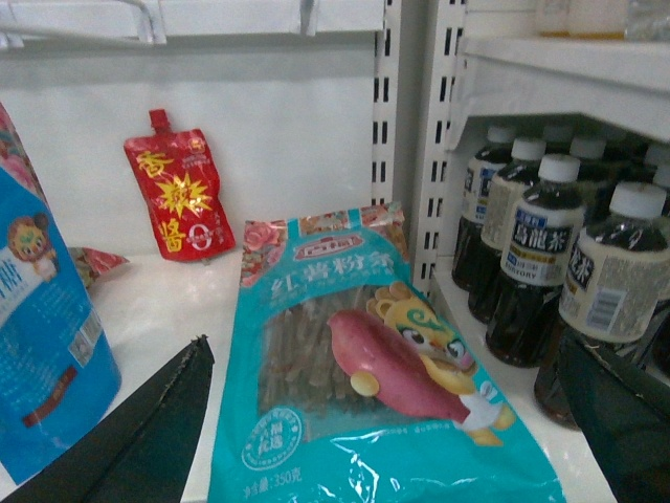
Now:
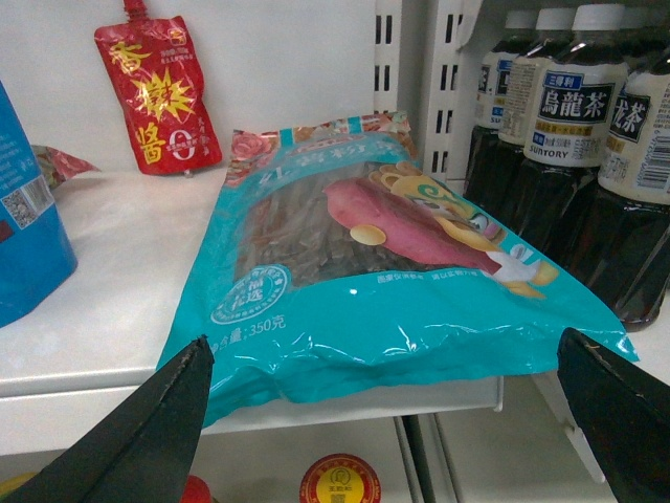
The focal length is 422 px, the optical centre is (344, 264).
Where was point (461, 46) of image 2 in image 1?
[449, 149]
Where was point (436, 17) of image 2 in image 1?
[426, 120]
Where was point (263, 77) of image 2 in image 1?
[272, 174]
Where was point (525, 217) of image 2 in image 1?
[502, 316]
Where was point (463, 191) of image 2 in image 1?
[453, 267]
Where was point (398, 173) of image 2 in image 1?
[391, 298]
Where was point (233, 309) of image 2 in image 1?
[260, 454]
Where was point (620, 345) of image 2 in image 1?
[551, 497]
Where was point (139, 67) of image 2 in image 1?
[163, 171]
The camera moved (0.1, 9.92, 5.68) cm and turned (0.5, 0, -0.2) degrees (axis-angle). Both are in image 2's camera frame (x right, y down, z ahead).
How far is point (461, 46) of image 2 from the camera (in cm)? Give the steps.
In image 1: (449, 149)
Lens distortion: small
With the camera's turn undone = (449, 149) rotated by (-0.5, 0, 0.2) degrees = (449, 153)
Parallax in y = 153 - 46 = 107 px
Pixels from centre = 153 - 264 = -111 px
Depth = (focal length * move down - pixels from centre * move ahead) / parallax = (422 * 9.92 - (-111) * 5.68) / 107 = (4186.24 - (-630.48)) / 107 = 4816.72 / 107 = 45.0 cm
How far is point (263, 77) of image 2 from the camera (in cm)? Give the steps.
In image 1: (272, 174)
Lens distortion: small
With the camera's turn undone = (272, 174) rotated by (-0.5, 0, 0.2) degrees = (272, 178)
Parallax in y = 178 - 77 = 101 px
Pixels from centre = 178 - 264 = -86 px
Depth = (focal length * move down - pixels from centre * move ahead) / parallax = (422 * 9.92 - (-86) * 5.68) / 101 = (4186.24 - (-488.48)) / 101 = 4674.72 / 101 = 46.3 cm
